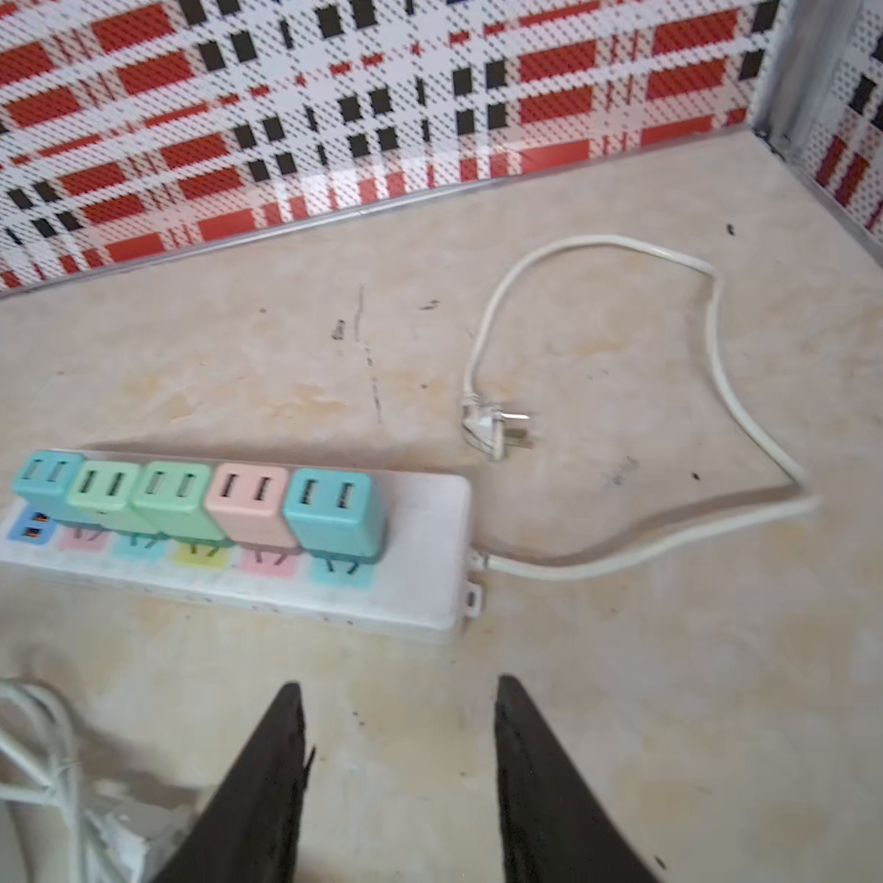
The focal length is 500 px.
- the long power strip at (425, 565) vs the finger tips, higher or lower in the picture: Higher.
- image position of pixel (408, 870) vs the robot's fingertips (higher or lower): Lower.
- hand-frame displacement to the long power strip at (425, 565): Right by 0.019 metres, then down by 0.078 metres, then forward by 0.128 metres.
